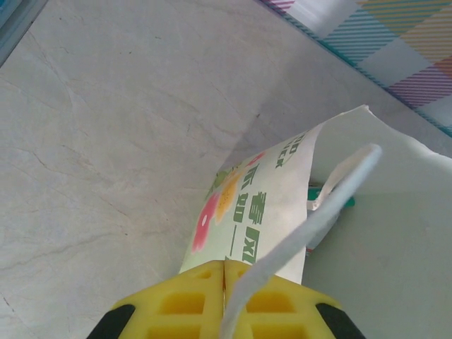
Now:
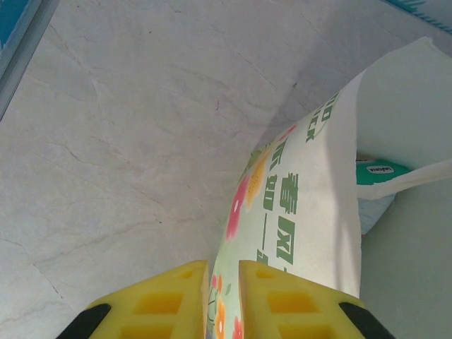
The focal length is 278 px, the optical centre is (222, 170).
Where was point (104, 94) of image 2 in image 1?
[80, 105]
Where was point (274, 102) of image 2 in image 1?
[239, 128]
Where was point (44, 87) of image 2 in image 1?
[16, 92]
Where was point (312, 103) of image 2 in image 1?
[272, 133]
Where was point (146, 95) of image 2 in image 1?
[121, 111]
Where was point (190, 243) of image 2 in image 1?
[154, 255]
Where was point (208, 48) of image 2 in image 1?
[184, 74]
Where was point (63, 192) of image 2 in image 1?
[26, 199]
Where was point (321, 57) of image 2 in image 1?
[281, 94]
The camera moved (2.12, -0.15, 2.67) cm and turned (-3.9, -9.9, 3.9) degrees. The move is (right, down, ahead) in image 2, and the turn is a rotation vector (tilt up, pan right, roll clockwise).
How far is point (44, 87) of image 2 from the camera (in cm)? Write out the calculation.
In image 1: (16, 92)
Lens distortion: small
With the camera's turn undone = (16, 92) rotated by (3.9, 9.9, -3.9) degrees = (75, 92)
Disparity in x = 75 - 44 = 31 px
Pixels from centre = 75 - 222 = -147 px
Depth = (focal length · move right - pixels from centre · move ahead) / disparity = (278 · 2.12 - (-147) · 2.67) / 31 = (589.36 - (-392.49)) / 31 = 981.85 / 31 = 31.7 cm
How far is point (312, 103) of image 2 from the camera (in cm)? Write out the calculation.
In image 1: (272, 133)
Lens distortion: small
With the camera's turn undone = (272, 133) rotated by (3.9, 9.9, -3.9) degrees = (321, 106)
Disparity in x = 321 - 312 = 9 px, too small to triangulate
Depth by eye ≈ 38.1 cm
